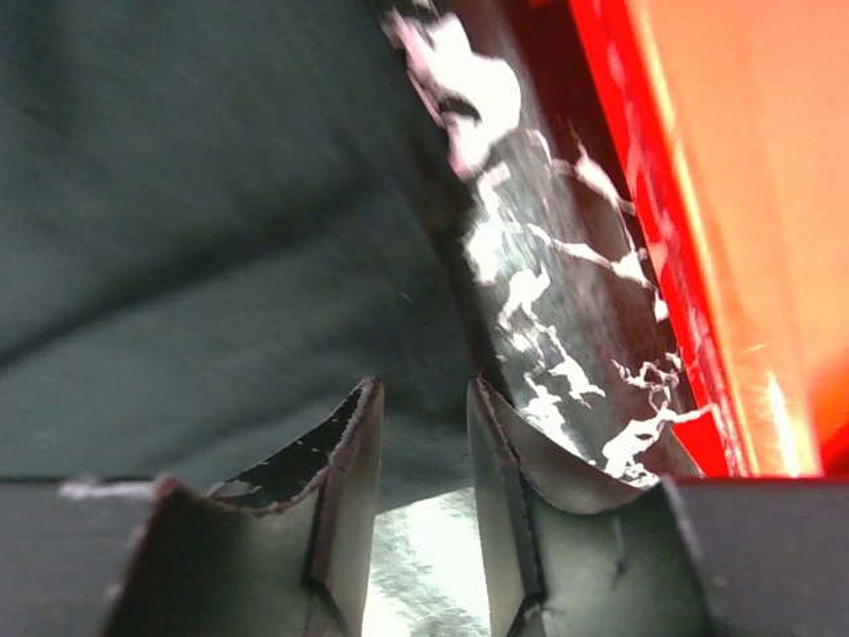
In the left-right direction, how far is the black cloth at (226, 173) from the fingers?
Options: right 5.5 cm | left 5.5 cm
left 5.5 cm
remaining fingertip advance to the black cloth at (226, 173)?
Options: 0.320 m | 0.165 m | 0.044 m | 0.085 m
0.044 m
